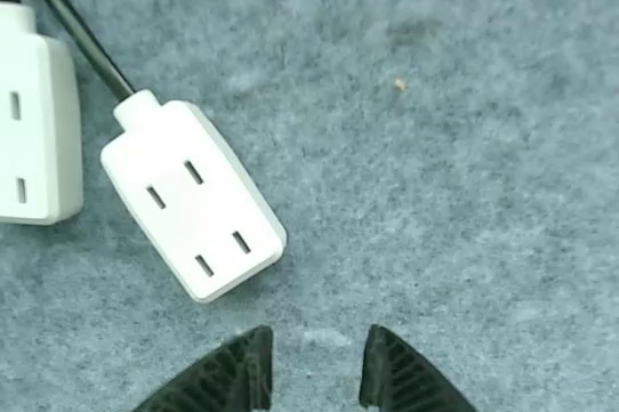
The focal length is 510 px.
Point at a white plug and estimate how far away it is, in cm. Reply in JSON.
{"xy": [182, 183], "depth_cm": 13.3}
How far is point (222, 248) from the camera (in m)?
0.136
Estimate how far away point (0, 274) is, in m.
0.163
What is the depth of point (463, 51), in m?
0.139
